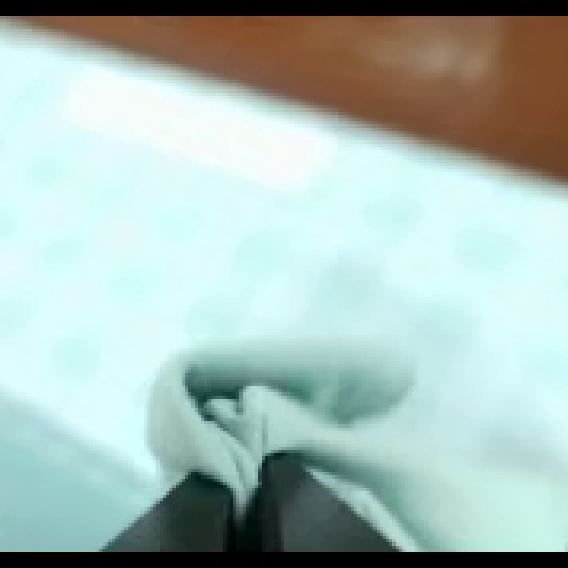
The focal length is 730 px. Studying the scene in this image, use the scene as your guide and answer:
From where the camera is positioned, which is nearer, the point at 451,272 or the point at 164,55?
the point at 451,272

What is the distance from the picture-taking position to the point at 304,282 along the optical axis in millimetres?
574

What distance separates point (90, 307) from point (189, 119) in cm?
21.3

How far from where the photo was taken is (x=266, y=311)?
1.854 feet

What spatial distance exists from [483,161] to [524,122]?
54mm

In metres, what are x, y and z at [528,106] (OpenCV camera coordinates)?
(0.208, -0.151, 0.650)

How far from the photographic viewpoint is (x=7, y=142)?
71.5cm

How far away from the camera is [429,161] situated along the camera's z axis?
62.3 centimetres

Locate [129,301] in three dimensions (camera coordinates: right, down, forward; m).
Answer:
(-0.126, 0.014, 0.591)

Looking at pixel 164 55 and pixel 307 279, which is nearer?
pixel 307 279

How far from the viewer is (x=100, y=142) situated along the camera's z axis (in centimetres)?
69.5

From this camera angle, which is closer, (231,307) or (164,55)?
(231,307)

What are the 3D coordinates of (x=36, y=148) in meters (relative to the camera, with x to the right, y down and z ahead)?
(-0.239, -0.131, 0.704)

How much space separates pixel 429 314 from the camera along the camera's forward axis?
54.2cm

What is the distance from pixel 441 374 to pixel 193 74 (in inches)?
15.82

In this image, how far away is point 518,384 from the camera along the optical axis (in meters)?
0.501

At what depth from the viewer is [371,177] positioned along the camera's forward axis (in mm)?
624

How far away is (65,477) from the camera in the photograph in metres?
0.514

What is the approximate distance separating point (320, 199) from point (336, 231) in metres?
0.037

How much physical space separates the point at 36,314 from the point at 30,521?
0.176 meters

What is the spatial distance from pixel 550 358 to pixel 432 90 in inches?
11.18
